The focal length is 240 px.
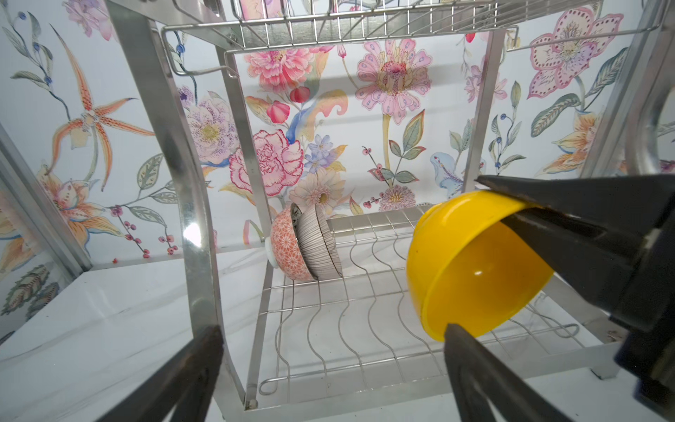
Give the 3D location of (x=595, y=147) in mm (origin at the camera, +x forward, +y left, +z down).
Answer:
(541, -598, -126)

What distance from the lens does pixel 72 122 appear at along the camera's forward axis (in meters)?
0.42

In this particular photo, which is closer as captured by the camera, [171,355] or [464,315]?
[464,315]

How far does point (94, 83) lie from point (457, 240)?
23.31 inches

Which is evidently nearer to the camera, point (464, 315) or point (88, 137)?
point (464, 315)

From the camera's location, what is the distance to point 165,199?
50.1 centimetres

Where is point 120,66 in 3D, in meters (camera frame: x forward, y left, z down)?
(0.399, 0.362, -0.221)

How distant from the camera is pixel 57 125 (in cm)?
42.2

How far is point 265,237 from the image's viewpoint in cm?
43.1

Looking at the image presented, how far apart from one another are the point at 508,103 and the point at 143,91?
24.38 inches

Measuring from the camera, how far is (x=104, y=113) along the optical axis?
424 millimetres

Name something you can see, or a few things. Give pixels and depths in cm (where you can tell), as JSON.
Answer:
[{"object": "coral patterned bowl", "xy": [288, 244], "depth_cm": 31.3}, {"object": "orange-yellow bowl", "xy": [471, 263]}, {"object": "striped bowl", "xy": [321, 244], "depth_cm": 31.2}]

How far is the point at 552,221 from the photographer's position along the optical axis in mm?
105

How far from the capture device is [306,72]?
0.43 m

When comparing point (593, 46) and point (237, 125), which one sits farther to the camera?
point (593, 46)

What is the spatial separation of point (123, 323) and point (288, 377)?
291 millimetres

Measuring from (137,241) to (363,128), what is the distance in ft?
1.82

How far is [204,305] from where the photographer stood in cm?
17.5
